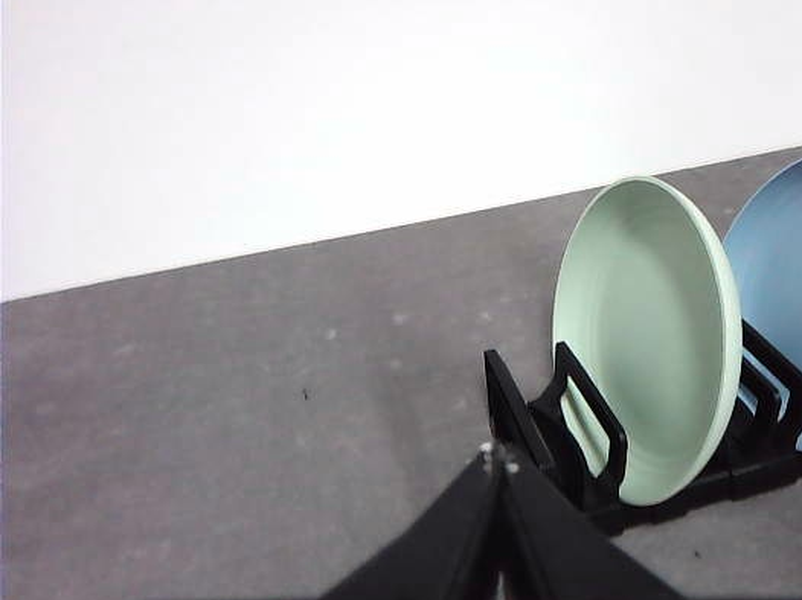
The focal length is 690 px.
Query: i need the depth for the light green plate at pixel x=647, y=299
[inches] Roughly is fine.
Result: 18 in
